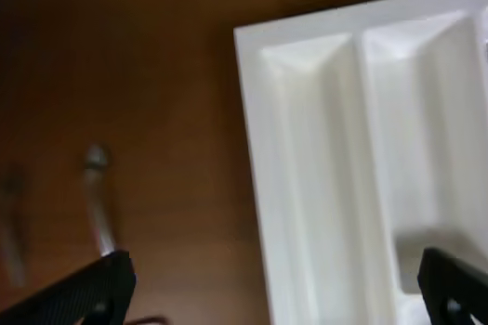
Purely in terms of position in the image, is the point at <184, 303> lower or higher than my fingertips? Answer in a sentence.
The point at <184, 303> is lower in the image.
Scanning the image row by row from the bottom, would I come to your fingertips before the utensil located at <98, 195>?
Yes.
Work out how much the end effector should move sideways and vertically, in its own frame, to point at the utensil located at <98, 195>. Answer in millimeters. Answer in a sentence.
You'd move 187 mm left and 98 mm down.
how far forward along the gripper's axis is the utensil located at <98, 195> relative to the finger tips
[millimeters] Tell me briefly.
Roughly 190 mm ahead of the tips.
